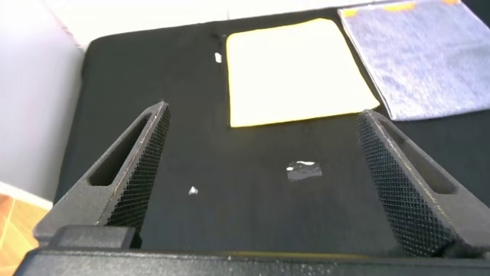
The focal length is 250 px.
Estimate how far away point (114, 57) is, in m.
0.61
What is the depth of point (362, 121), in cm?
11.4
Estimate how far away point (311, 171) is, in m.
0.43
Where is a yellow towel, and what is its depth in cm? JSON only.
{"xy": [295, 73], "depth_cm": 54.8}
